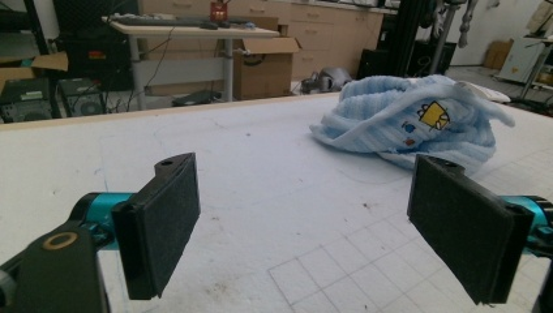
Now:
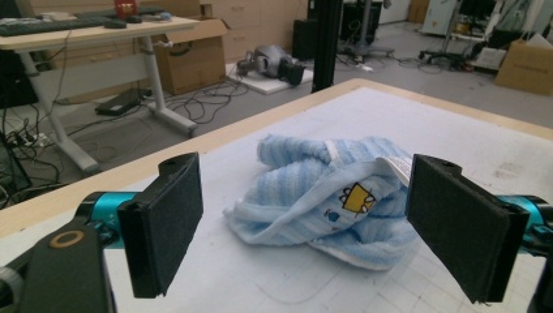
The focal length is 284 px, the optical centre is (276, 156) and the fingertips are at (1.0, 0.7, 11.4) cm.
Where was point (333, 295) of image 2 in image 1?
[402, 185]
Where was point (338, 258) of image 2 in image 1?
[407, 167]
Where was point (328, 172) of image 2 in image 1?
[410, 89]
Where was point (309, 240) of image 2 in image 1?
[383, 150]
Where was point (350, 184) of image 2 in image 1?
[429, 99]
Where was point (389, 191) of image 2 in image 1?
[463, 113]
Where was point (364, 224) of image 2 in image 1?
[435, 144]
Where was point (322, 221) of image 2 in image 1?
[399, 131]
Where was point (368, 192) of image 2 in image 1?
[444, 110]
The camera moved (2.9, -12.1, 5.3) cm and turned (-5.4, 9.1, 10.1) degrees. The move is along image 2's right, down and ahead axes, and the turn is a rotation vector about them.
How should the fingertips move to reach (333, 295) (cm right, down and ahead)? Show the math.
In image 1: (402, 185)
Lens distortion: small
With the camera's turn undone = (402, 185) rotated by (5.4, -9.1, -10.1) degrees = (352, 140)
Parallax in y = 140 - 295 = -155 px
Pixels from centre = 140 - 156 = -16 px
Depth = (focal length * move down - pixels from centre * move ahead) / parallax = (284 * (-12.1) - (-16) * 5.3) / (-155) = (-3436.4 - (-84.8)) / (-155) = -3351.6 / (-155) = 21.6 cm
Right of the camera = (x - centre x) * depth / focal length = (333 - 276) * 21.6 / 284 = 4.3 cm
Down from the camera = (y - centre y) * depth / focal length = (295 - 156) * 21.6 / 284 = 10.6 cm
Offset = (right, down, depth) - fingertips = (4.3, 10.6, 21.6) - (1.0, 0.7, 11.4) = (3.3, 9.9, 10.2) cm
Is that point where the fingertips would close? no
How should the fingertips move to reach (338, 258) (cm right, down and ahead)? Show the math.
In image 1: (407, 167)
Lens distortion: small
With the camera's turn undone = (407, 167) rotated by (5.4, -9.1, -10.1) degrees = (354, 122)
Parallax in y = 122 - 258 = -136 px
Pixels from centre = 122 - 156 = -34 px
Depth = (focal length * move down - pixels from centre * move ahead) / parallax = (284 * (-12.1) - (-34) * 5.3) / (-136) = (-3436.4 - (-180.2)) / (-136) = -3256.2 / (-136) = 23.9 cm
Right of the camera = (x - centre x) * depth / focal length = (338 - 276) * 23.9 / 284 = 5.2 cm
Down from the camera = (y - centre y) * depth / focal length = (258 - 156) * 23.9 / 284 = 8.6 cm
Offset = (right, down, depth) - fingertips = (5.2, 8.6, 23.9) - (1.0, 0.7, 11.4) = (4.2, 7.9, 12.5) cm
Is that point where the fingertips would close? no
